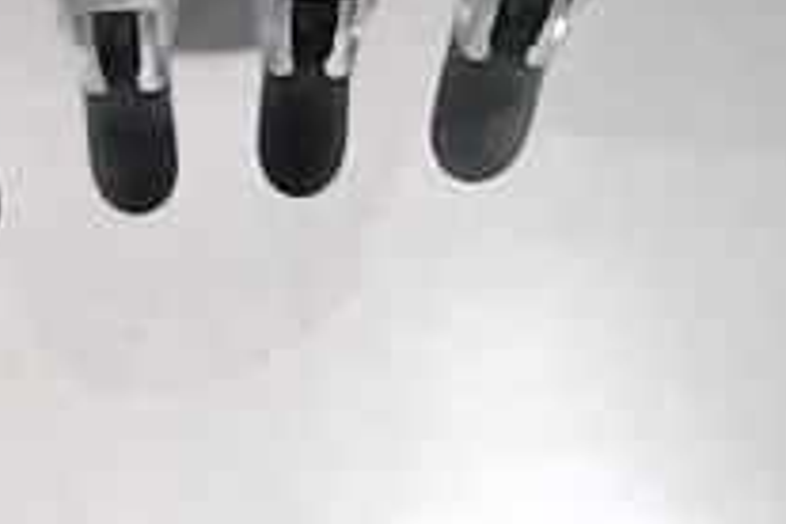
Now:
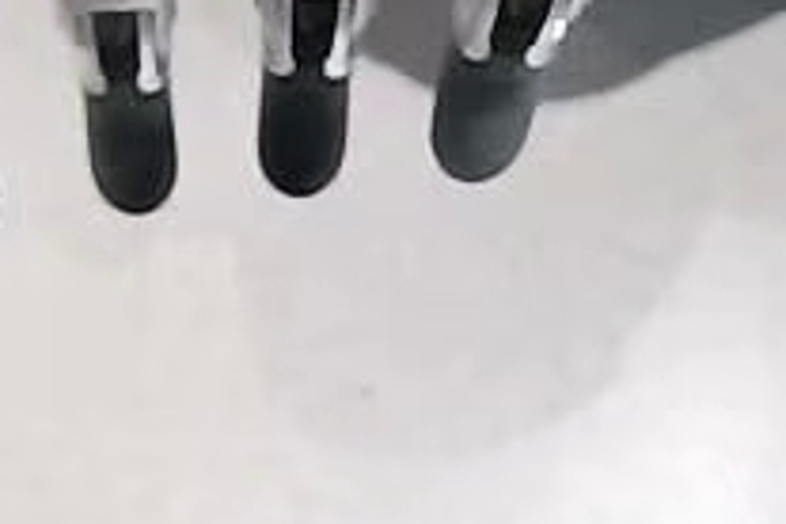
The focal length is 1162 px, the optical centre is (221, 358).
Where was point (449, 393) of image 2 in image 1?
[214, 316]
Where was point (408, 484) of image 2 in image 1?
[189, 405]
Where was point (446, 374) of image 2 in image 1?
[207, 300]
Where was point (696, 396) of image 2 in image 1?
[432, 280]
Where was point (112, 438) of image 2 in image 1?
out of view
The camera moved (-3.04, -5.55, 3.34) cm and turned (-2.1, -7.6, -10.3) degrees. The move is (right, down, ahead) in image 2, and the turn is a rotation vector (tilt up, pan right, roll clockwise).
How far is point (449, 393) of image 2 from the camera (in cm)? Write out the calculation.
Same point in image 1: (214, 316)
Lens distortion: small
Without the rotation = (214, 316) rotated by (2.1, 7.6, 10.3) degrees = (380, 286)
Disparity in y = 286 - 393 = -107 px
Pixels from centre = 286 - 358 = -72 px
Depth = (focal length × move down - pixels from centre × move ahead) / disparity = (1162 × (-5.55) - (-72) × 3.34) / (-107) = (-6449.1 - (-240.48)) / (-107) = -6208.62 / (-107) = 58.0 cm
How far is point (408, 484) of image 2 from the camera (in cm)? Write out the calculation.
Same point in image 1: (189, 405)
Lens distortion: small
Without the rotation = (189, 405) rotated by (2.1, 7.6, 10.3) degrees = (339, 370)
Disparity in y = 370 - 484 = -114 px
Pixels from centre = 370 - 358 = 12 px
Depth = (focal length × move down - pixels from centre × move ahead) / disparity = (1162 × (-5.55) - 12 × 3.34) / (-114) = (-6449.1 - 40.08) / (-114) = -6489.18 / (-114) = 56.9 cm
